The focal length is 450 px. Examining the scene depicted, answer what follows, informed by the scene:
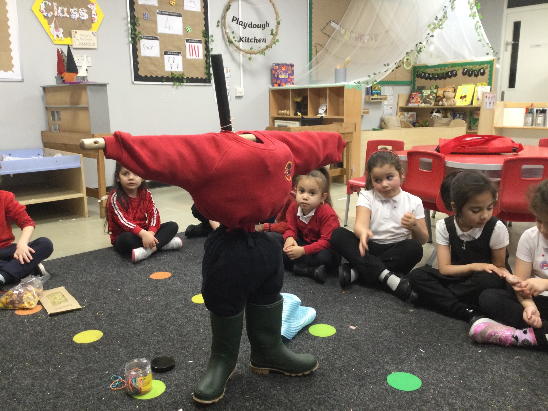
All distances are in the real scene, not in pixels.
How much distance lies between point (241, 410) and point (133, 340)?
1.83 feet

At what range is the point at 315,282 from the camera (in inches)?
83.2

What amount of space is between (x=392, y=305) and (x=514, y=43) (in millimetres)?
6173

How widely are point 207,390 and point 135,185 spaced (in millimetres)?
1589

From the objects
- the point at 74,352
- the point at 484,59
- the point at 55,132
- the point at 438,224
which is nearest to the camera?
the point at 74,352

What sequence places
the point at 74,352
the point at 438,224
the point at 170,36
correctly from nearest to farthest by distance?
the point at 74,352 < the point at 438,224 < the point at 170,36

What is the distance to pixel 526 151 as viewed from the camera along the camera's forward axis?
2.54 m

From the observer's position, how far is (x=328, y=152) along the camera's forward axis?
1296 mm

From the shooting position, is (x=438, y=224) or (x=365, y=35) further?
(x=365, y=35)

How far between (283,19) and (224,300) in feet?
15.3

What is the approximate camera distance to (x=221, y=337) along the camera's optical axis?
1.20 m

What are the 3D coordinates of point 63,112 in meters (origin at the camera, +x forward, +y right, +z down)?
(3.60, -1.71, -0.75)

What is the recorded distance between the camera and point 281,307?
1262 mm

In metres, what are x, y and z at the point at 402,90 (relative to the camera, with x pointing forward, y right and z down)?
(6.46, 1.86, -1.67)

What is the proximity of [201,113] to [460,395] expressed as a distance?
403 cm

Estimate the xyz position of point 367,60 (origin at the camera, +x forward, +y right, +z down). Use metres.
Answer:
(4.64, 0.97, -1.51)

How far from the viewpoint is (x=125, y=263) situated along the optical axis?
2.37 m

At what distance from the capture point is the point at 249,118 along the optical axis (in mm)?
5129

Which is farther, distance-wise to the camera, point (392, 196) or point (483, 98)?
point (483, 98)

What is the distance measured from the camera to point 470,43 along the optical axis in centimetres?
512

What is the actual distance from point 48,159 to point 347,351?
2640mm

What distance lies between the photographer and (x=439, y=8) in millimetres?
4023

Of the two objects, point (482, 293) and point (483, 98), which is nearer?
point (482, 293)
